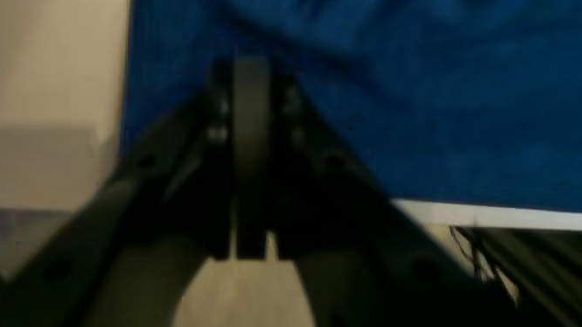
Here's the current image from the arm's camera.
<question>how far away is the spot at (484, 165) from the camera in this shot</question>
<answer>16.4 cm</answer>
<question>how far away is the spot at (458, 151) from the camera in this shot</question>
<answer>16.1 cm</answer>
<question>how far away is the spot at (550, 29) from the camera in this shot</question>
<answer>15.3 cm</answer>
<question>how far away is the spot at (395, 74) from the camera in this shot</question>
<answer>15.1 cm</answer>
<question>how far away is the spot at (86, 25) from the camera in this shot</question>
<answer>13.5 cm</answer>
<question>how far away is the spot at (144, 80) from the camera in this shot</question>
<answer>14.1 cm</answer>
